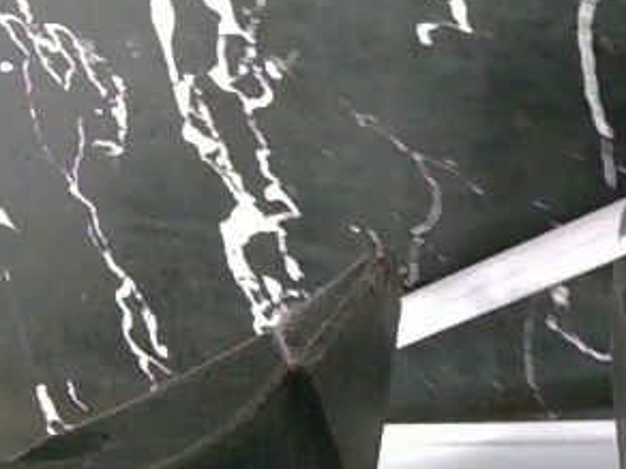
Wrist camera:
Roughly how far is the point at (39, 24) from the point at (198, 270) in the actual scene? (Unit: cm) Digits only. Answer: 6.4
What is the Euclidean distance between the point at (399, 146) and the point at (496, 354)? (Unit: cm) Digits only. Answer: 5.0
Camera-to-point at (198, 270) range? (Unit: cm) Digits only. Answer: 23.1
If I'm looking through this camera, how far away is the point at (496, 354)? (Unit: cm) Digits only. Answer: 19.7
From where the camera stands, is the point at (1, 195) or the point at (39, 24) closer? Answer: point at (39, 24)
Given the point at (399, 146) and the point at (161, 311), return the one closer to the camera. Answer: point at (399, 146)
